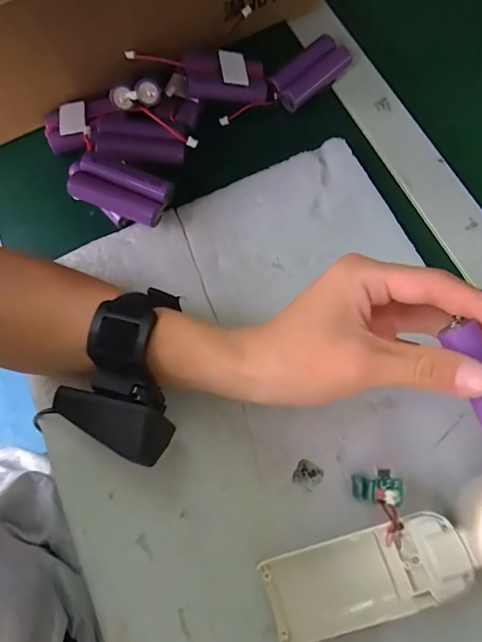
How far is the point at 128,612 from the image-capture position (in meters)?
0.242

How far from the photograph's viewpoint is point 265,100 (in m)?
0.347

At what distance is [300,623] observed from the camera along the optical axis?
0.229 metres

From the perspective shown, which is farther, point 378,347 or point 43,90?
point 43,90

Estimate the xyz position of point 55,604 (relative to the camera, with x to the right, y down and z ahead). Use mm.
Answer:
(-122, 186, 278)

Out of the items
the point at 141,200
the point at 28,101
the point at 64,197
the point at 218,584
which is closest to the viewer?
the point at 218,584

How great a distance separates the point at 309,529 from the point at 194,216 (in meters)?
0.227

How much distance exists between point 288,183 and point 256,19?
160 millimetres

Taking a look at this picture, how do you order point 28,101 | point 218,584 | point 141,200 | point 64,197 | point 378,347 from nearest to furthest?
point 378,347
point 218,584
point 141,200
point 28,101
point 64,197

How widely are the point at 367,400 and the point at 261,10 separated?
32.7 centimetres

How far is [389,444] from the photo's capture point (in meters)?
0.261

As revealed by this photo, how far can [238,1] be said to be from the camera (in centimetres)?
33.7

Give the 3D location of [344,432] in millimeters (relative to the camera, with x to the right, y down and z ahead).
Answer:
(65, 70, 268)

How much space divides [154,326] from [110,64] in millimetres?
233

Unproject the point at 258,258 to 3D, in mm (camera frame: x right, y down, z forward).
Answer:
(13, -45, 306)

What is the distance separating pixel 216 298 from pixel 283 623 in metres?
0.197

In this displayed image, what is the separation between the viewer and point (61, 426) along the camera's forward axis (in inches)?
10.97

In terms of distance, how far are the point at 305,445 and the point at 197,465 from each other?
69 millimetres

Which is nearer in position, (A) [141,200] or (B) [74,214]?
(A) [141,200]

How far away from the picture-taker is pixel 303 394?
8.00 inches

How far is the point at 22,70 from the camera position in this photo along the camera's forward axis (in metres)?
0.306

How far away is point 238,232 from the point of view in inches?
12.33
